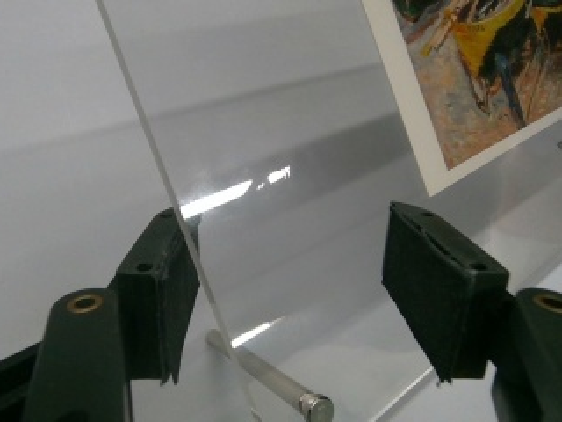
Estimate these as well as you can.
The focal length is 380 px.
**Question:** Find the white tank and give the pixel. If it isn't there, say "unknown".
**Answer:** unknown

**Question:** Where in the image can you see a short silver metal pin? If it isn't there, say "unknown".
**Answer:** (274, 377)

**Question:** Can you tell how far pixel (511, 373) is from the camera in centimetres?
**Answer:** about 6.5 cm

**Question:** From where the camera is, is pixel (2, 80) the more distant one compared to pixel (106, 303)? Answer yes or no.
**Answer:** yes

